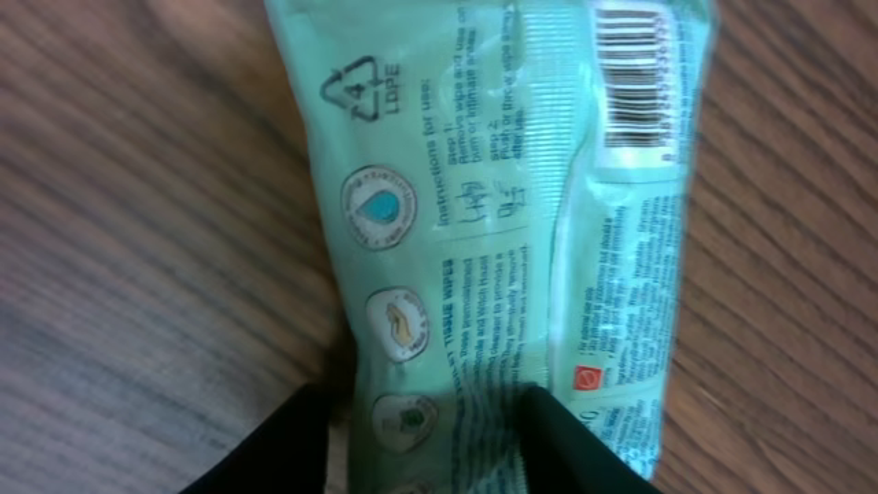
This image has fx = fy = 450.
[request] If a scanner swept across the photo starting from its right edge, which would it reach first, the barcode or the packet at 498,110?
[reply] the barcode
[request] Nudge the packet at 498,110 a little leftward in the picture: are the barcode and the packet at 498,110 then closer together or further apart?
[reply] further apart
[request] Reading the image from its top edge downward, does the packet at 498,110 come before the barcode?
[reply] no
